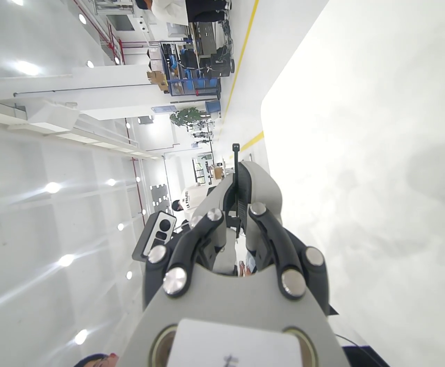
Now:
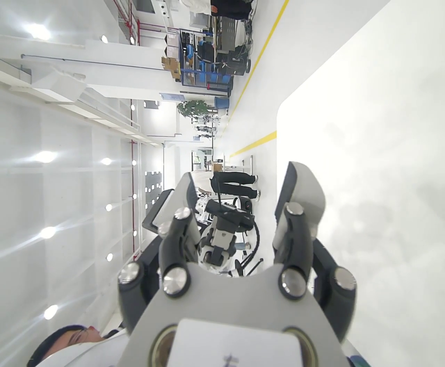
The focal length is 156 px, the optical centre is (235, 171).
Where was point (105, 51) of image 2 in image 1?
[93, 76]
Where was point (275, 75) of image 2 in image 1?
[260, 70]
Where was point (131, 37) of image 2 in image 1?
[115, 58]
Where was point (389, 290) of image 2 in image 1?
[392, 283]
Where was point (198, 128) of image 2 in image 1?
[194, 135]
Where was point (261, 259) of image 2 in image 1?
hidden
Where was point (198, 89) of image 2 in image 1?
[187, 97]
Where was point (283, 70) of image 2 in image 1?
[266, 64]
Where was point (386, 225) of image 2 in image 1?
[377, 215]
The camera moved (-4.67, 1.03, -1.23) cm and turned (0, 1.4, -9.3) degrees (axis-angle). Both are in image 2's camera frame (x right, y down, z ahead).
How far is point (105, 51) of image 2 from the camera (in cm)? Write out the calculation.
Match in image 1: (93, 76)
Lens distortion: small
Corrected for the turn = (93, 76) rotated by (0, -1.4, 9.3) degrees = (104, 51)
Shift in x = 104 − 105 = -1 px, too small to triangulate
Depth ≈ 405.5 cm
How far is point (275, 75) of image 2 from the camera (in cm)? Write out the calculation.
Match in image 1: (260, 70)
Lens distortion: small
Corrected for the turn = (260, 70) rotated by (0, -1.4, 9.3) degrees = (272, 76)
Shift in x = 272 − 275 = -3 px, too small to triangulate
Depth ≈ 205.8 cm
